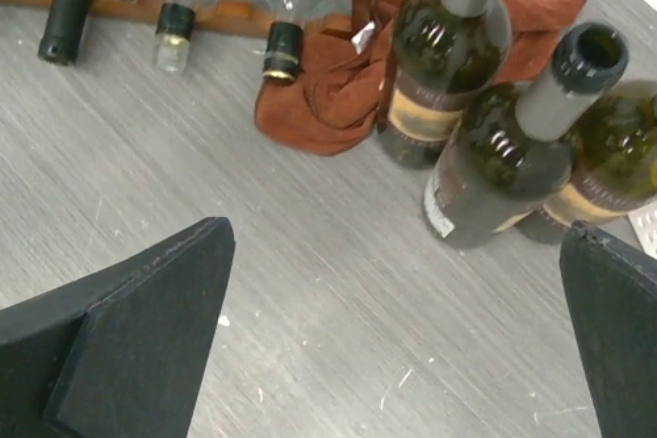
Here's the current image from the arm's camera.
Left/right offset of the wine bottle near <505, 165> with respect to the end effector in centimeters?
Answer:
5.9 centimetres to the right to line up with the wine bottle near <505, 165>.
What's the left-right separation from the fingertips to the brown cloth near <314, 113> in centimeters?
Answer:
Looks like 7.2 centimetres to the left.
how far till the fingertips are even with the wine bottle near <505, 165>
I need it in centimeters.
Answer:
Approx. 11.3 centimetres.
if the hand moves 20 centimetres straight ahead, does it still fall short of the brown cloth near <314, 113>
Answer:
Yes.
